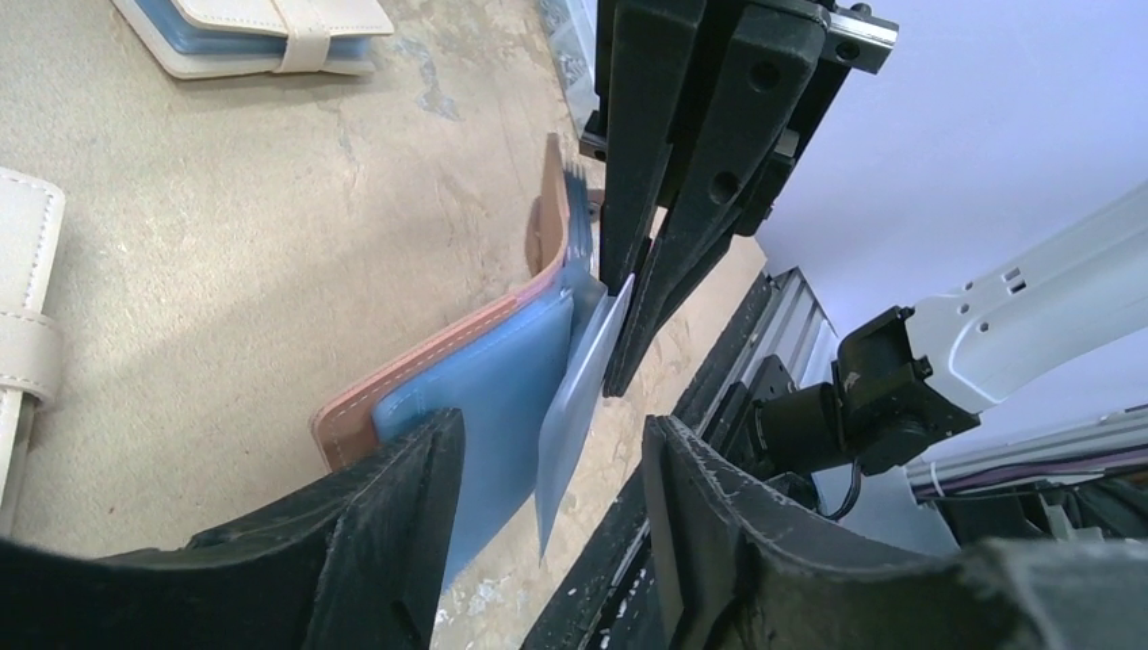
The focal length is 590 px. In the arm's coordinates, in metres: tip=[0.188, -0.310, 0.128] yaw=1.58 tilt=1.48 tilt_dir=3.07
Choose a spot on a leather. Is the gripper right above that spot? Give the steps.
Leather: pixel (30, 195)
Where the gripper would land: (535, 432)
Offset right in the picture ≈ -0.123 m
Offset up in the picture ≈ 0.059 m
Picture right, in the arm's axes = (cos(yaw), sin(yaw)) = (cos(1.58), sin(1.58)) = (-0.009, 1.000)
Picture up, in the arm's axes = (-sin(yaw), cos(yaw)) = (-1.000, -0.009)
Move = offset right × picture right + offset up × picture up = -0.123 × (-0.009, 1.000) + 0.059 × (-1.000, -0.009) = (-0.058, -0.124) m
New position = tip + move = (0.188, -0.310) + (-0.058, -0.124) = (0.130, -0.434) m
Length of the move = √((-0.058)² + (-0.124)²) = 0.137 m
Lined up (within 0.02 m)? 0.137 ≥ 0.02, so no
